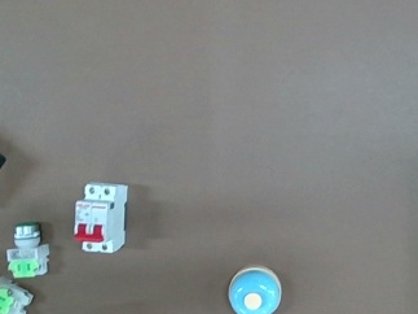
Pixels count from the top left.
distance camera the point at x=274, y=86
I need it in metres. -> About 0.603 metres from the camera.
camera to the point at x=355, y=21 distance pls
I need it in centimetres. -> That's 58.4 centimetres.
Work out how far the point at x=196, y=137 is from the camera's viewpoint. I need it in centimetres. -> Its depth is about 62.1 centimetres.
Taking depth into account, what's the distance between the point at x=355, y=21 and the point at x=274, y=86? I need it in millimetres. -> Straight line: 124 millimetres.
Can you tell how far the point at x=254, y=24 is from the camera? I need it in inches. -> I'd estimate 23.8 inches.
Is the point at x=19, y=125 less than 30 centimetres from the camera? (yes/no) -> no
